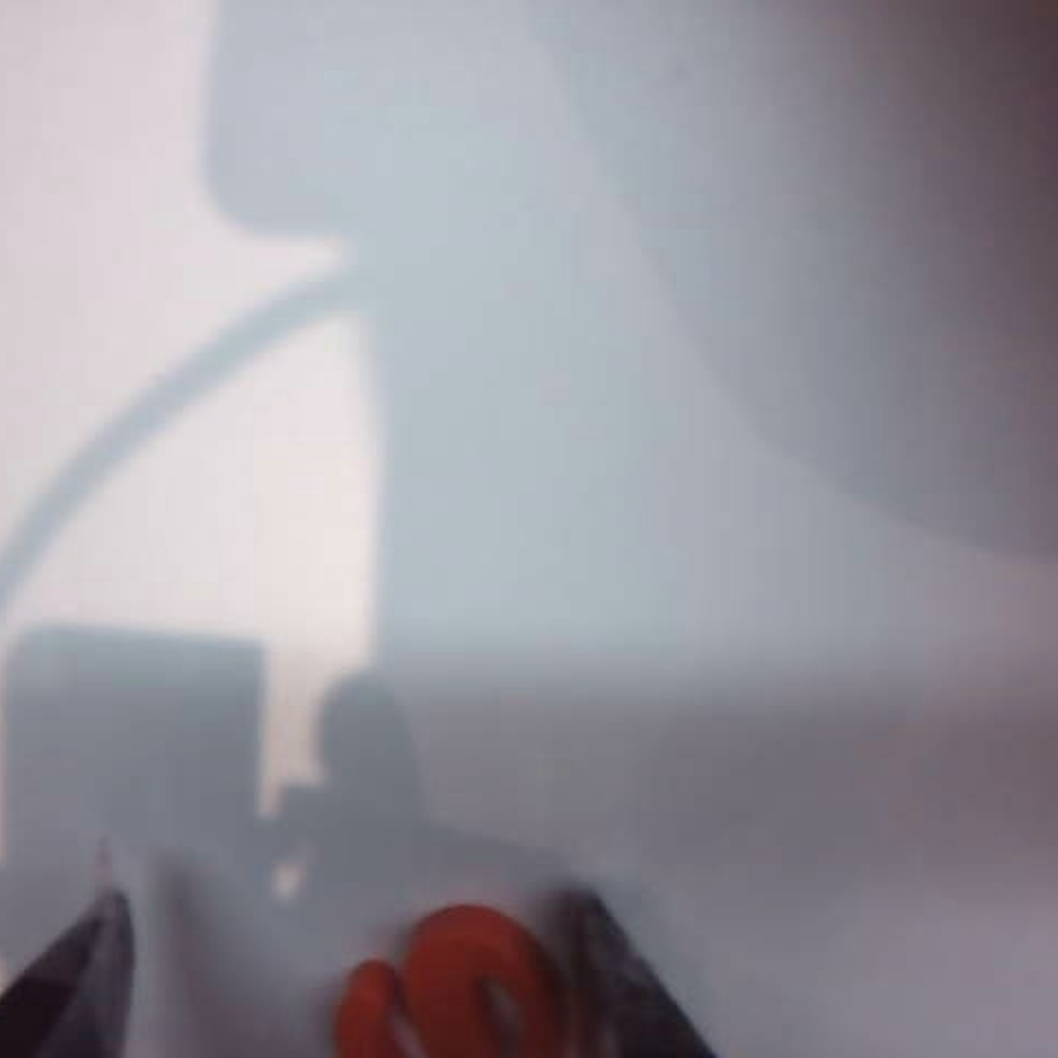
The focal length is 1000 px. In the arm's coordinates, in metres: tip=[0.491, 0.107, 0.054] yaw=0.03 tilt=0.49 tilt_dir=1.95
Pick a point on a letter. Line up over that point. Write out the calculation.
Letter: at (441, 995)
Spot straight below the gripper: (378, 867)
Offset right in the image ~ 0.008 m
Offset up in the image ~ -0.010 m
Image right, in the arm's axes = (cos(yaw), sin(yaw)) = (cos(0.03), sin(0.03)) = (1.000, 0.030)
Image up, in the arm's axes = (-sin(yaw), cos(yaw)) = (-0.030, 1.000)
Move = offset right * image right + offset up * image up = 0.008 * (1.000, 0.030) + (-0.010) * (-0.030, 1.000) = (0.008, -0.010) m
Goal = tip + move = (0.491, 0.107) + (0.008, -0.010) = (0.499, 0.097) m
Length of the move = sqrt(0.008**2 + (-0.010)**2) = 0.013 m
Lined up before moving (within 0.02 m)? 0.013 < 0.02, so yes
